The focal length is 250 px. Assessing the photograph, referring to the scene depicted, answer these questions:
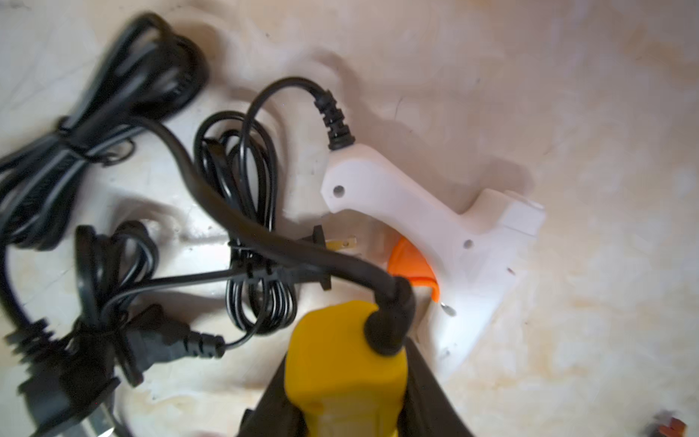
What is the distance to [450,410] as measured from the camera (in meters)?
0.062

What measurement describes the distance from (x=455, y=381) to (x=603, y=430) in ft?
0.528

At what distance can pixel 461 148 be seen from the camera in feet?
0.415

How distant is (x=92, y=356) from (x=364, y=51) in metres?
0.174

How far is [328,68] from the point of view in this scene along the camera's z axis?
108 millimetres

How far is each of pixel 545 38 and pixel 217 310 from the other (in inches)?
8.12

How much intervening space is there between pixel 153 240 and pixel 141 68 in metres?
0.073

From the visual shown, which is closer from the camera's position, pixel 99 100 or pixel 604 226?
pixel 99 100

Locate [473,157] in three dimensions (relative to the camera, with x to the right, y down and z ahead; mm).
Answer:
(63, -29, 129)

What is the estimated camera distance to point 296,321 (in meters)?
0.150

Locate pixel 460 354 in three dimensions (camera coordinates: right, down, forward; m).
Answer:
(0.062, 0.070, 0.141)

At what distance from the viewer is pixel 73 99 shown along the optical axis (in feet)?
0.332

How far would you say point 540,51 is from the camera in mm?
116

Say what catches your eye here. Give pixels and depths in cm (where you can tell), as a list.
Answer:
- yellow glue gun [346, 364]
- white glue gun [436, 220]: 11.3 cm

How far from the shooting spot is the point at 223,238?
127mm

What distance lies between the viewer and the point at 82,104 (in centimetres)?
9.0

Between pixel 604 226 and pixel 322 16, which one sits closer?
pixel 322 16

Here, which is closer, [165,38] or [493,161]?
[165,38]
